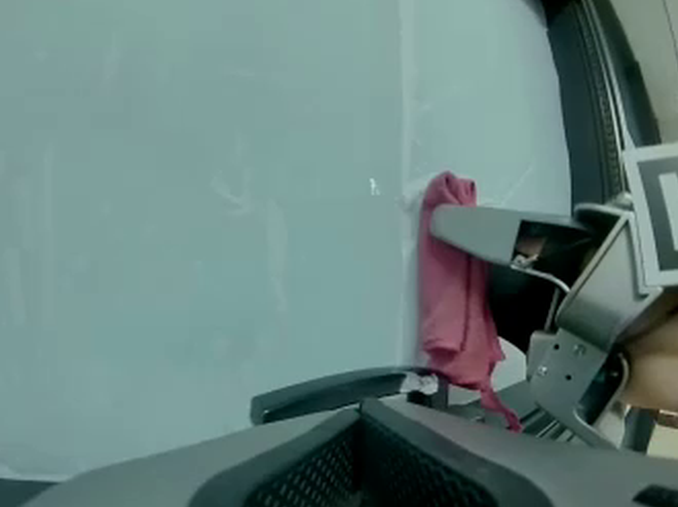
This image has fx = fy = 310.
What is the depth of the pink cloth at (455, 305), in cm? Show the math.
Real span ~ 4.8 cm
Endpoints: (419, 313), (485, 300)
Apparent span = sqrt((485 - 419)**2 + (313 - 300)**2) = 67 px
Depth = focal length * real span / apparent span = 310 * 4.8 / 67 = 22.2 cm
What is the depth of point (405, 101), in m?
0.25
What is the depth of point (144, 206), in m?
0.14
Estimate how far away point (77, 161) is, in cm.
11.6
